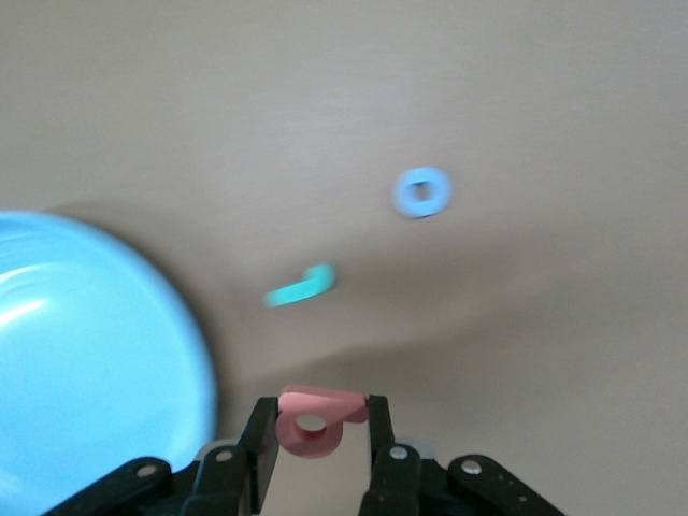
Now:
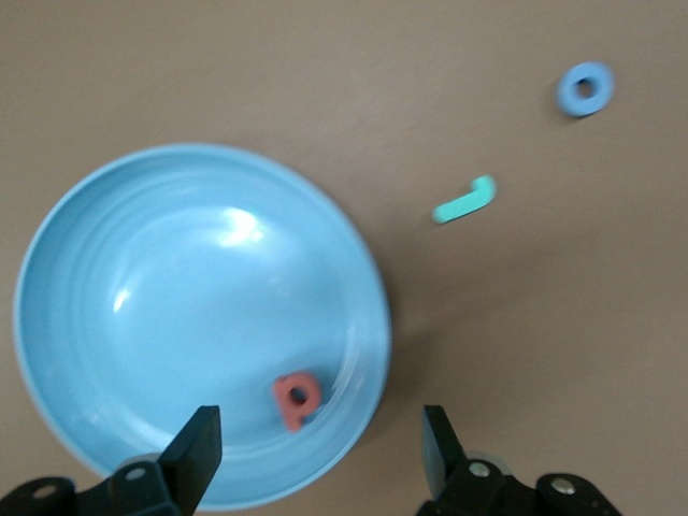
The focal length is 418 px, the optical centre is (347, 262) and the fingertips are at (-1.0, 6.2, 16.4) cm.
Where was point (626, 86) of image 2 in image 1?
[464, 192]
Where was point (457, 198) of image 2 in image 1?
[291, 284]
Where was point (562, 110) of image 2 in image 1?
[399, 210]
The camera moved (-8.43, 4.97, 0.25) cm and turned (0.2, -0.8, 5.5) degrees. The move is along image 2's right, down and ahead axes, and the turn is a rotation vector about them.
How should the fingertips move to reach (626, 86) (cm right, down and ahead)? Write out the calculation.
Match in image 1: (464, 192)
Lens distortion: small
With the camera's turn undone = (464, 192) rotated by (-0.2, 0.8, -5.5) degrees = (463, 182)
Shift in x = 463 - 626 = -163 px
Pixels from centre = 463 - 347 = 116 px
Depth = (focal length × move right - pixels from centre × move ahead) / shift = (418 × (-8.43) - 116 × 0.25) / (-163) = (-3523.74 - 29) / (-163) = -3552.74 / (-163) = 21.8 cm
Right of the camera ≈ 14.7 cm
Down from the camera ≈ -9.3 cm
Offset = (right, down, depth) - fingertips = (14.7, -9.3, 21.8) - (-1.0, 6.2, 16.4) = (15.7, -15.5, 5.4) cm
Between the fingers? no
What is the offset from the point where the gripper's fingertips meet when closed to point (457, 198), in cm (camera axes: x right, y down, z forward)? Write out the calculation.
Match in image 1: (291, 284)
Lens distortion: small
With the camera's turn undone = (291, 284) rotated by (-0.2, 0.8, -5.5) degrees = (299, 290)
Shift in x = 299 - 457 = -158 px
Pixels from centre = 299 - 347 = -48 px
Depth = (focal length × move right - pixels from centre × move ahead) / shift = (418 × (-8.43) - (-48) × 0.25) / (-158) = (-3523.74 - (-12)) / (-158) = -3511.74 / (-158) = 22.2 cm
Right of the camera = (x - centre x) × depth / focal length = (457 - 347) × 22.2 / 418 = 5.8 cm
Down from the camera = (y - centre y) × depth / focal length = (198 - 262) × 22.2 / 418 = -3.4 cm
Offset = (right, down, depth) - fingertips = (5.8, -3.4, 22.2) - (-1.0, 6.2, 16.4) = (6.8, -9.6, 5.8) cm
Between the fingers? no
